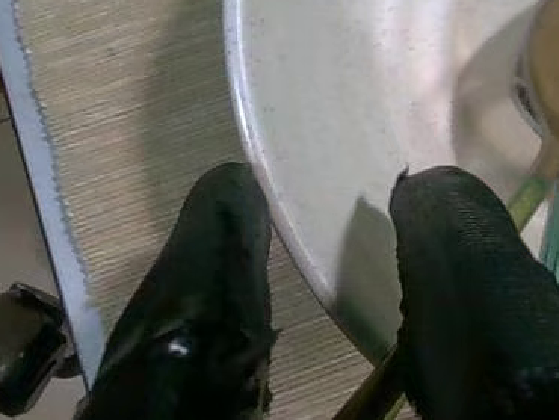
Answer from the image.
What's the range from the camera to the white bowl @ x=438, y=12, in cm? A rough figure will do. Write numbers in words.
fourteen centimetres

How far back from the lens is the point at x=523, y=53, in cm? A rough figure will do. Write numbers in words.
twelve centimetres

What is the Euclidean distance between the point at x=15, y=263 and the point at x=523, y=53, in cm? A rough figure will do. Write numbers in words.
eighty-four centimetres

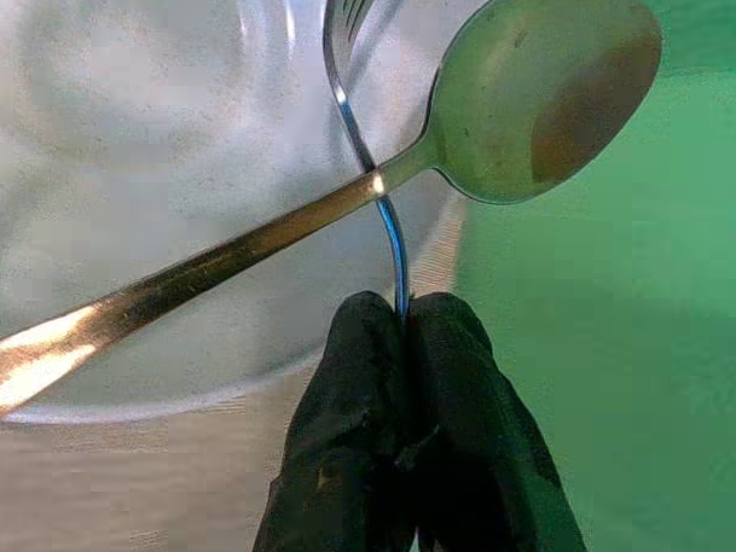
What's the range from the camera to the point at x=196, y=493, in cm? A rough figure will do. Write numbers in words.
seventeen centimetres

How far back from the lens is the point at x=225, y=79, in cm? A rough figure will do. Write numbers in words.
fourteen centimetres

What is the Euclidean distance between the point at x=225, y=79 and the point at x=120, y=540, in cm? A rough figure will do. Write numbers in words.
fifteen centimetres

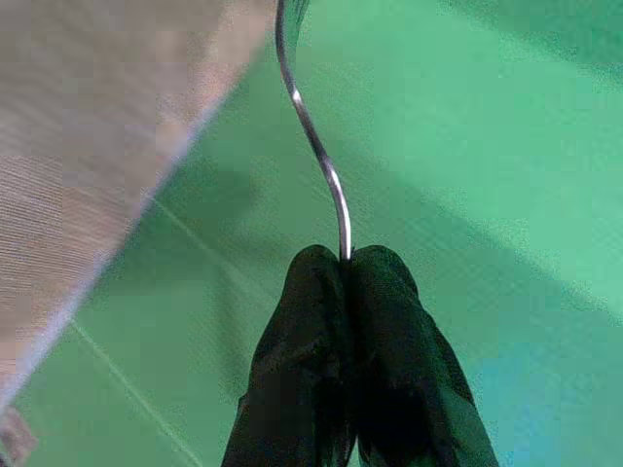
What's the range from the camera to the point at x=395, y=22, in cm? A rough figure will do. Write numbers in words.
twenty-one centimetres

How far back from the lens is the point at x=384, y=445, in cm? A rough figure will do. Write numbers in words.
six centimetres

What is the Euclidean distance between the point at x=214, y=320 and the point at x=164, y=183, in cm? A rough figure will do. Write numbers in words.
eight centimetres

